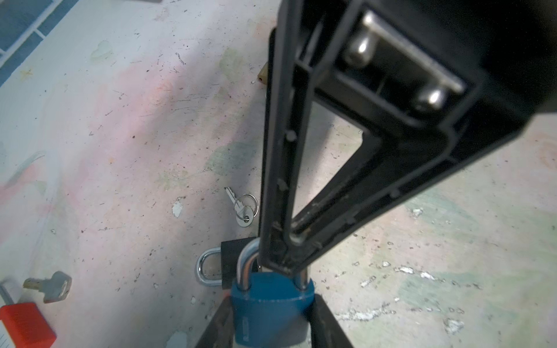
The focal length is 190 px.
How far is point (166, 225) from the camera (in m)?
0.177
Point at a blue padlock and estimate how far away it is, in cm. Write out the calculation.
Position in the image: (271, 301)
Endpoints: (232, 289), (312, 301)
Span in pixels = sqrt((312 - 232)^2 + (301 - 289)^2) = 81 px
Physical span: about 3.7 cm
Depth = focal length * physical span / span in pixels = 190 * 3.7 / 81 = 8.7 cm
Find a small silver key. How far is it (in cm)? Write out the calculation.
Position in the image: (55, 286)
Endpoints: (46, 279), (52, 302)
Span in pixels = sqrt((52 - 46)^2 + (302 - 279)^2) = 24 px
Physical span: about 2.2 cm
Depth = focal length * physical span / span in pixels = 190 * 2.2 / 24 = 17.4 cm
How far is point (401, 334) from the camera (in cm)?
12.2
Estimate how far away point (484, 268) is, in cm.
12.6
